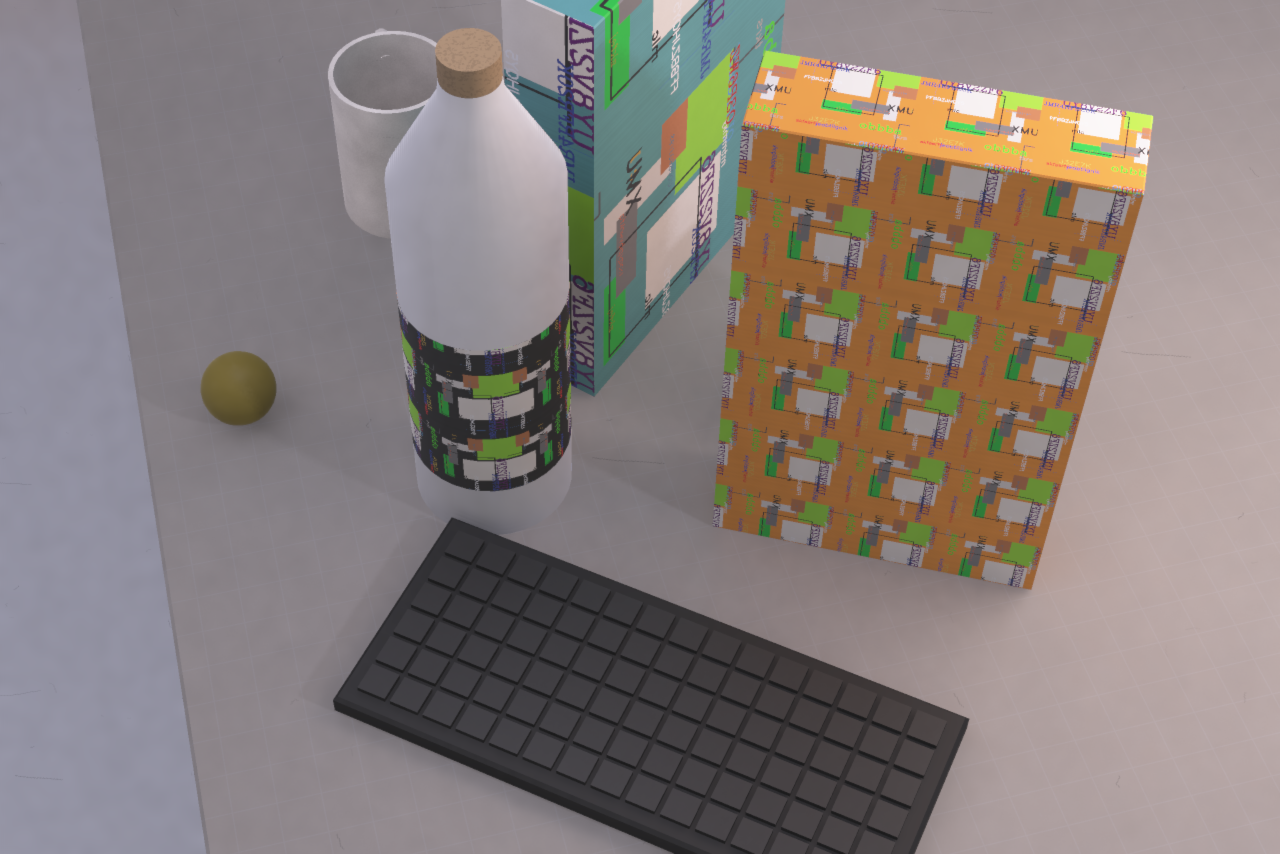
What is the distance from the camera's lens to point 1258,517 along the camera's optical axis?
116.8 centimetres

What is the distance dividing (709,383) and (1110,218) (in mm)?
357

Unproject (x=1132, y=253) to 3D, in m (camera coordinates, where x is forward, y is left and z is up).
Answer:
(1.297, -0.308, 0.108)

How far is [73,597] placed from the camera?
85.31 inches

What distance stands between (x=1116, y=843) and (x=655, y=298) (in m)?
0.41

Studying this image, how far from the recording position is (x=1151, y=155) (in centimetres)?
135.3

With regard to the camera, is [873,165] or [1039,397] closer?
[873,165]

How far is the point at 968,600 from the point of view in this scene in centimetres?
112.9

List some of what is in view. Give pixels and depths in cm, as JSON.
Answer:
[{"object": "keyboard", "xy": [646, 710], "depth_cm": 106.2}, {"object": "bottle", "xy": [483, 295], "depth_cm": 100.0}]

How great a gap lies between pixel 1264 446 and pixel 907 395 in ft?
0.93

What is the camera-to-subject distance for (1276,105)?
1.39 meters

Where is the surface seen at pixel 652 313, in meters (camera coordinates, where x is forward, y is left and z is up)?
(1.238, -0.007, 0.068)

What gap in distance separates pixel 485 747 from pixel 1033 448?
31.5 centimetres

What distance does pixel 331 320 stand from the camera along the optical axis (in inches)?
49.23

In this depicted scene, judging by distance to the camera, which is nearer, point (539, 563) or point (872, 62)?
point (539, 563)

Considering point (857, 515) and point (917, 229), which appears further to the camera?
point (857, 515)

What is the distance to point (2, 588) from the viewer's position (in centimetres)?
217.2

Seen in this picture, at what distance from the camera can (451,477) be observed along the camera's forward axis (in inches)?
44.03
